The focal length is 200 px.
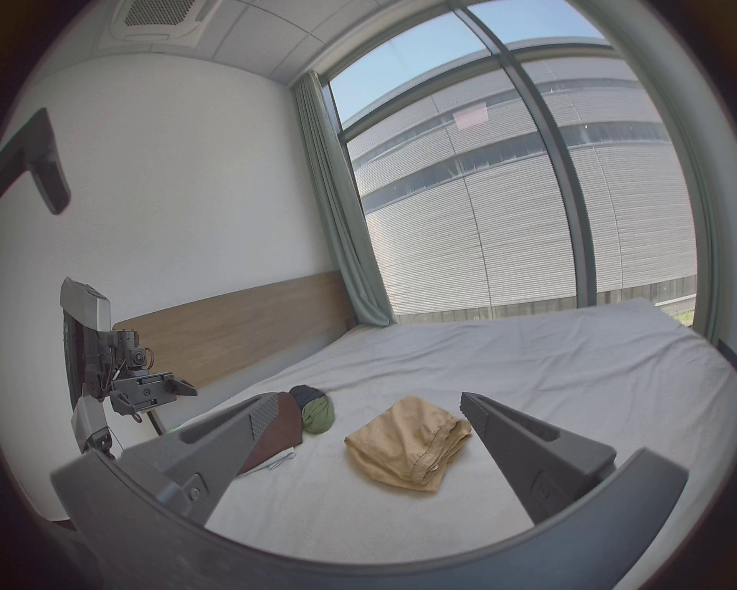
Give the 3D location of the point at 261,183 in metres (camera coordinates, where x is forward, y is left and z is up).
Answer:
(1.182, 0.739, 0.780)

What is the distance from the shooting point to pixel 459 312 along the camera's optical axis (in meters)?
1.275

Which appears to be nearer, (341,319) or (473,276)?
(473,276)

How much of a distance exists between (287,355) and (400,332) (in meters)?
0.710

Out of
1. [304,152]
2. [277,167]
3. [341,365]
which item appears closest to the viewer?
[341,365]

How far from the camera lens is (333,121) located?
1411 millimetres

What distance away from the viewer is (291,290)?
1.219 metres

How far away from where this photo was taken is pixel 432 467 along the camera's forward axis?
0.299 m

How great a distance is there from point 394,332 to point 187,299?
3.880ft

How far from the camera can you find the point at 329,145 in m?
1.333

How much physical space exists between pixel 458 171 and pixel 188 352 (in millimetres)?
1814

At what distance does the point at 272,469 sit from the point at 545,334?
109.2cm

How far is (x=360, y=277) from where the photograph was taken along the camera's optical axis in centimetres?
145.7

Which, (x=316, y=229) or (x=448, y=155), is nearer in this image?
(x=448, y=155)

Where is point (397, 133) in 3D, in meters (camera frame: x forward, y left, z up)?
(1.236, -0.228, 1.214)

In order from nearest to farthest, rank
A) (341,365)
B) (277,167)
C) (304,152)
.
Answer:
(341,365), (277,167), (304,152)

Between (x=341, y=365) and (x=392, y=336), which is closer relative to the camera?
(x=341, y=365)

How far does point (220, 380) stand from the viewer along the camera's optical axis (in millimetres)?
802

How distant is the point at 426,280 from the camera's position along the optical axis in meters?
1.356

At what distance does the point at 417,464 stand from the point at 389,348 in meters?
0.724

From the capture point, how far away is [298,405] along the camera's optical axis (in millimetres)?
608

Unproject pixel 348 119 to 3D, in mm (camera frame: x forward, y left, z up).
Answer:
(1416, 172, 1568)

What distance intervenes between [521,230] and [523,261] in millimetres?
185
